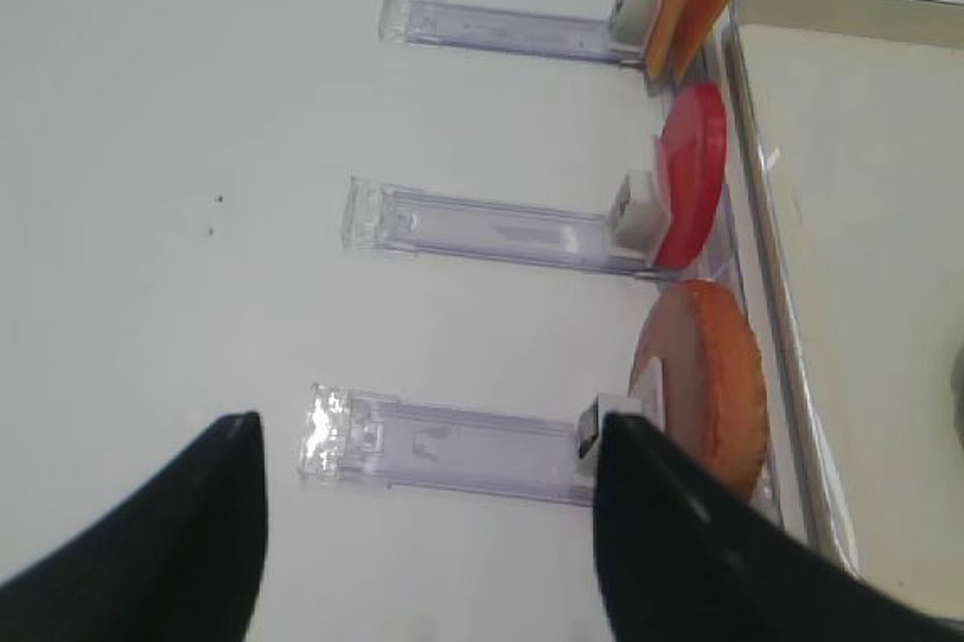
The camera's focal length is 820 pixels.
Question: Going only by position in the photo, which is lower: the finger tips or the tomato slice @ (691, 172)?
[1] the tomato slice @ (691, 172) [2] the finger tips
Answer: 2

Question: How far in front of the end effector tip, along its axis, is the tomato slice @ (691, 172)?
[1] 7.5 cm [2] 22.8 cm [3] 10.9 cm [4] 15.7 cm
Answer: 2

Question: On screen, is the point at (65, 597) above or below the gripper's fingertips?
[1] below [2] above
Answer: 1

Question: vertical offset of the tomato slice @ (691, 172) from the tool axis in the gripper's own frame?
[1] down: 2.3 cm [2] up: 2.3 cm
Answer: 1

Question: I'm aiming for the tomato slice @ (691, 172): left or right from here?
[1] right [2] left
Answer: 1

